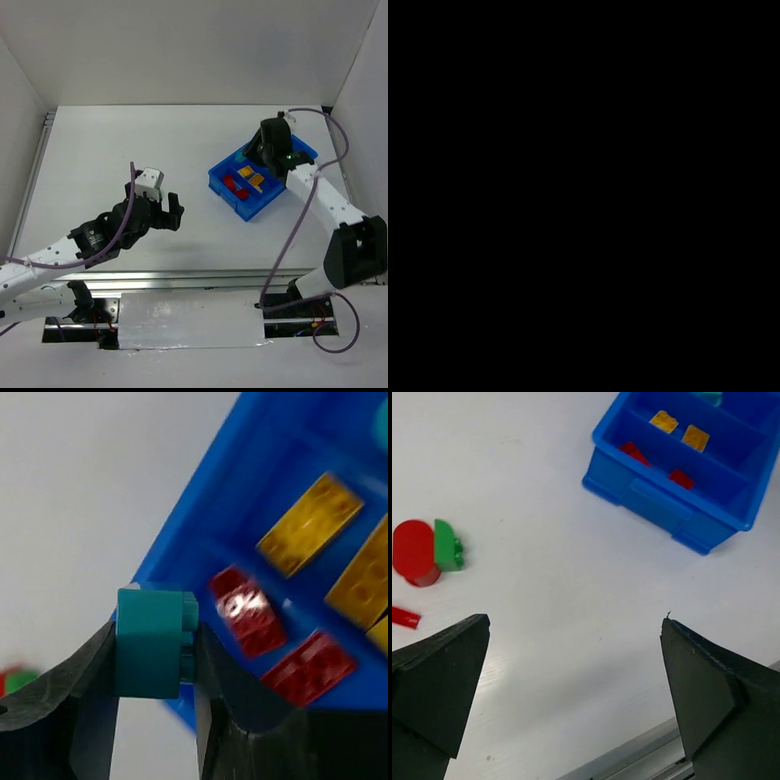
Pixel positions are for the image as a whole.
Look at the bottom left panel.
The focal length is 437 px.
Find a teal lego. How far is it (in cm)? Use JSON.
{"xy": [156, 645], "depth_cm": 13.0}
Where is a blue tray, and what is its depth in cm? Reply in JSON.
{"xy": [222, 501], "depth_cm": 27.0}
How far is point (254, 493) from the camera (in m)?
0.295
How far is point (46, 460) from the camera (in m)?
0.421
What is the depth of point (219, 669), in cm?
10.0
